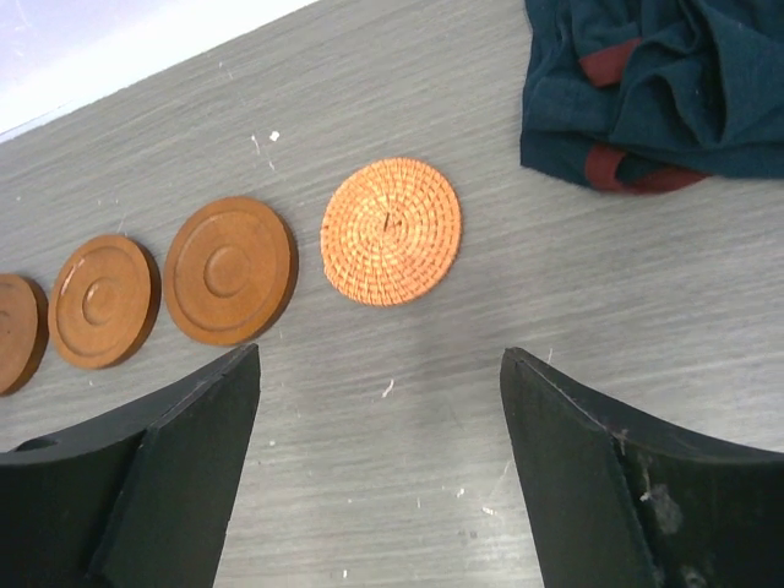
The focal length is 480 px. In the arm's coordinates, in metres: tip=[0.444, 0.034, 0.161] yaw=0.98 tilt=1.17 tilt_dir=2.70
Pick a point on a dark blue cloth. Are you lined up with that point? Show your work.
Dark blue cloth: at (695, 103)
Where the gripper would land if lowered straight down: (465, 392)
Error right in the picture ≈ 0.119 m
Error up in the picture ≈ 0.115 m
Picture right, in the arm's axes = (cos(yaw), sin(yaw)) = (cos(0.98), sin(0.98)) = (0.557, 0.830)
Picture up, in the arm's axes = (-sin(yaw), cos(yaw)) = (-0.830, 0.557)
Move = error right * picture right + error up * picture up = 0.119 * (0.557, 0.830) + 0.115 * (-0.830, 0.557) = (-0.029, 0.163) m
Goal = tip + move = (0.444, 0.034) + (-0.029, 0.163) = (0.415, 0.197) m
Length of the move = sqrt((-0.029)^2 + 0.163^2) = 0.166 m
Lined up (within 0.02 m)? 0.166 >= 0.02, so no
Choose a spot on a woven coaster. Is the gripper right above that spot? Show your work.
Woven coaster: at (390, 229)
Where the gripper would land if lowered straight down: (465, 392)
Error right in the picture ≈ -0.042 m
Error up in the picture ≈ 0.103 m
Picture right, in the arm's axes = (cos(yaw), sin(yaw)) = (cos(0.98), sin(0.98)) = (0.557, 0.830)
Picture up, in the arm's axes = (-sin(yaw), cos(yaw)) = (-0.830, 0.557)
Move = error right * picture right + error up * picture up = -0.042 * (0.557, 0.830) + 0.103 * (-0.830, 0.557) = (-0.109, 0.023) m
Goal = tip + move = (0.444, 0.034) + (-0.109, 0.023) = (0.335, 0.057) m
Length of the move = sqrt((-0.109)^2 + 0.023^2) = 0.111 m
Lined up (within 0.02 m)? 0.111 >= 0.02, so no
